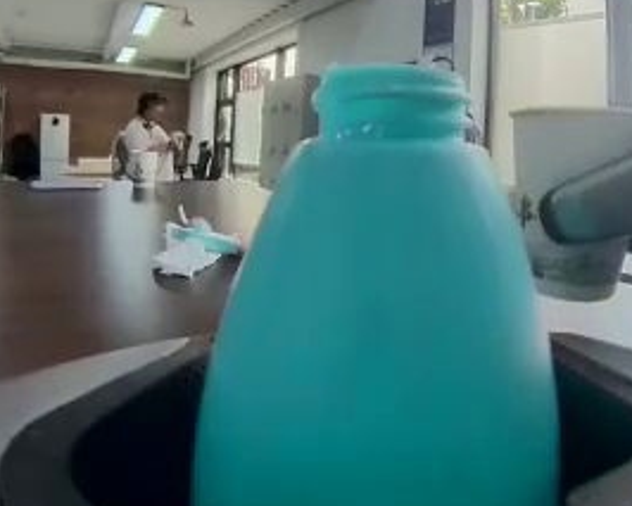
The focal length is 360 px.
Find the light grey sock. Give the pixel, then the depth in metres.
This image doesn't seem to have a light grey sock in it.

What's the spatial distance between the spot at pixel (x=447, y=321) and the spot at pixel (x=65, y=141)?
Best guess: 6.49 m.

